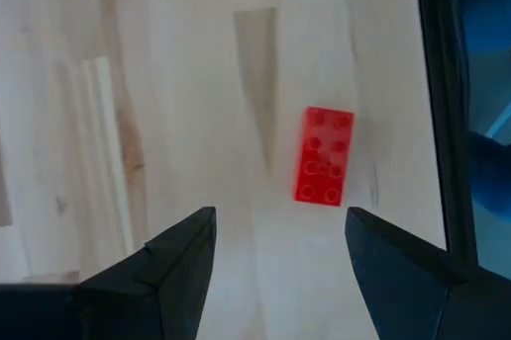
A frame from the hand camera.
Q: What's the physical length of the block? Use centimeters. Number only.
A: 6.4
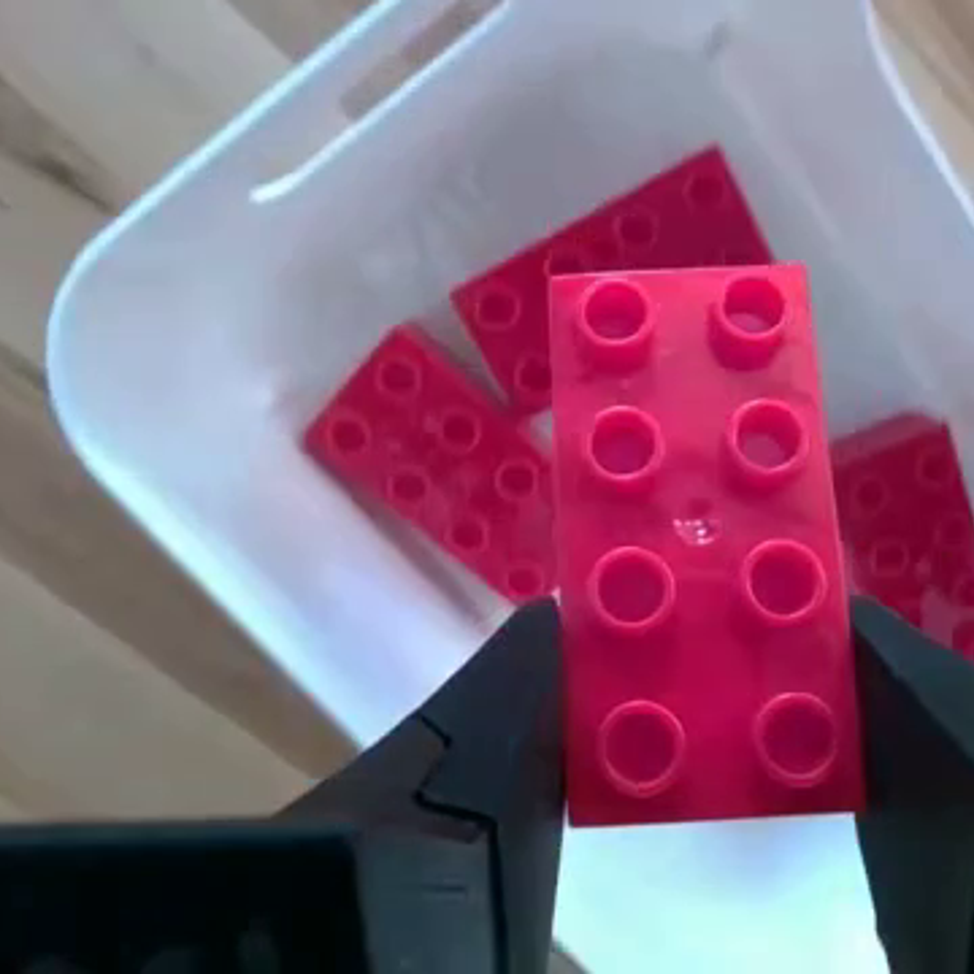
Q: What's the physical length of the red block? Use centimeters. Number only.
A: 6.1
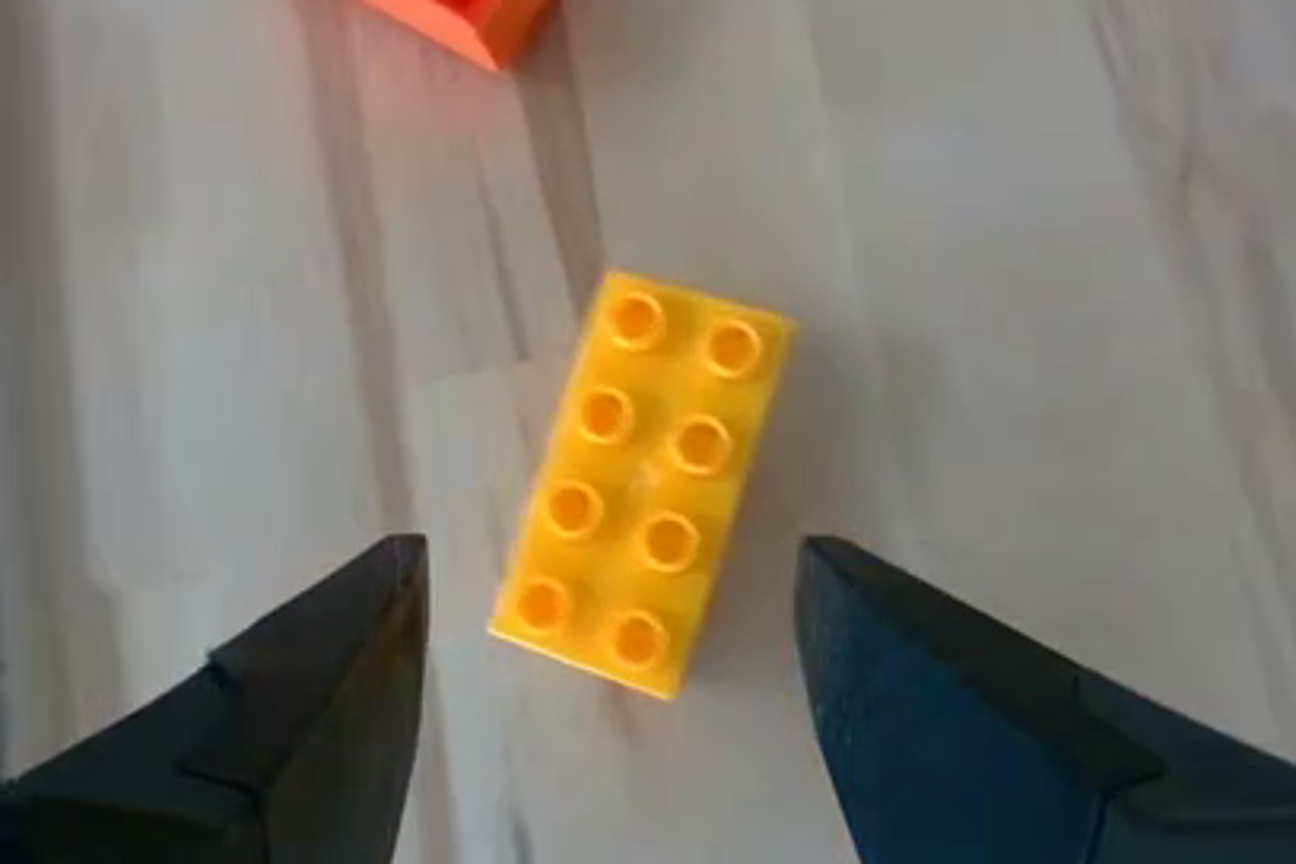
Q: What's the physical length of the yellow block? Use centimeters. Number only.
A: 6.4
